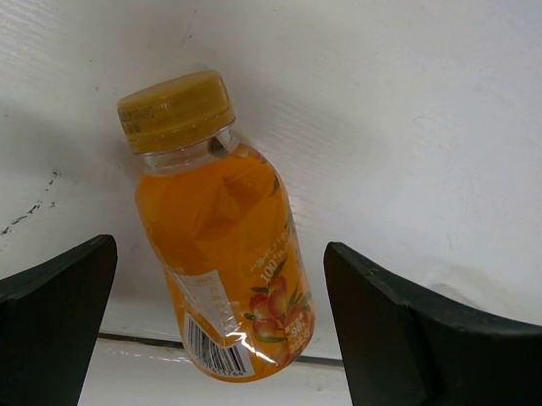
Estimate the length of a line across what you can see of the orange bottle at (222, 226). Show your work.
Actual span ≈ 5.5 cm
Edges: (154, 250), (289, 204)
Apparent span = sqrt((289 - 154)^2 + (250 - 204)^2) = 143 px
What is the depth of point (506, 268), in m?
0.282
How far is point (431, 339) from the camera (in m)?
0.069
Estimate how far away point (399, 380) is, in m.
0.082
